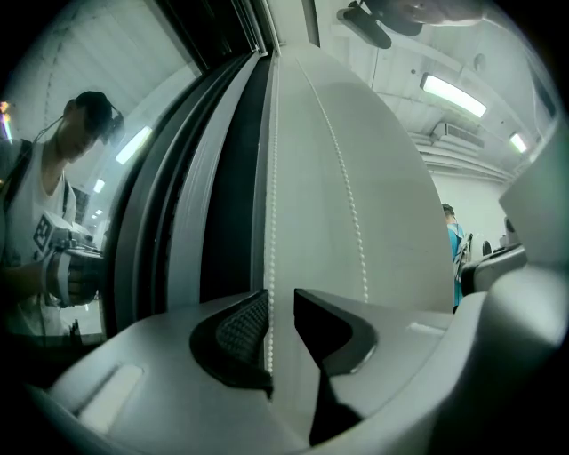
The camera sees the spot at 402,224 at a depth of 12.8 cm.
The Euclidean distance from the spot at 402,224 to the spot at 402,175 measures 7.0 cm.
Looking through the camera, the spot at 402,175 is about 13.9 cm away.
